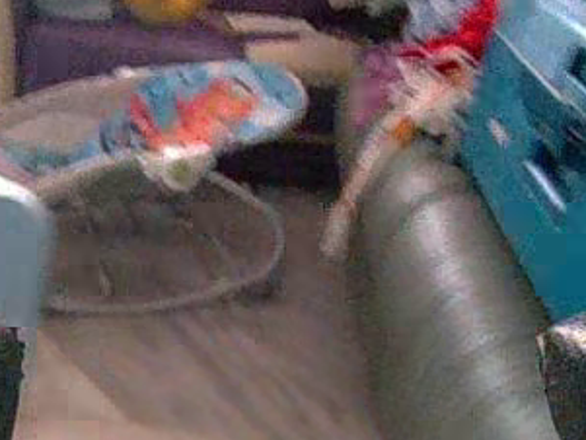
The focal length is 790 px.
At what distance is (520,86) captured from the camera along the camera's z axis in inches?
37.13

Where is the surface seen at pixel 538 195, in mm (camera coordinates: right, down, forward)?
(253, -24, 853)

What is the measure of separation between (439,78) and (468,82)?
5.1 centimetres

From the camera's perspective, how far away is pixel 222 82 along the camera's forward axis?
1.583 meters

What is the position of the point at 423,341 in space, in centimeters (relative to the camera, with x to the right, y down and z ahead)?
(14.2, 13.4, 87.7)

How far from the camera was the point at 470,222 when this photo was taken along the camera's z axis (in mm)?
973

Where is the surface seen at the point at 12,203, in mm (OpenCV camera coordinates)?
(-169, -10, 468)

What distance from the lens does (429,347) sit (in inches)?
33.96

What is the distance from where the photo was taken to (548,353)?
0.110 m

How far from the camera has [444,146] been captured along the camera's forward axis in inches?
45.23

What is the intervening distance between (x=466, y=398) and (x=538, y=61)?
15.17 inches

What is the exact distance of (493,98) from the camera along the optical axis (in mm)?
1023

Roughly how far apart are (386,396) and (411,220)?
0.228 metres

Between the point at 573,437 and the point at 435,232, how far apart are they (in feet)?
2.936

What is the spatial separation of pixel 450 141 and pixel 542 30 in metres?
0.248

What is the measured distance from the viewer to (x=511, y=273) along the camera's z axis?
0.868 m

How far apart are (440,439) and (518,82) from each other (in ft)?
1.389

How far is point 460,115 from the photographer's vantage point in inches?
45.56
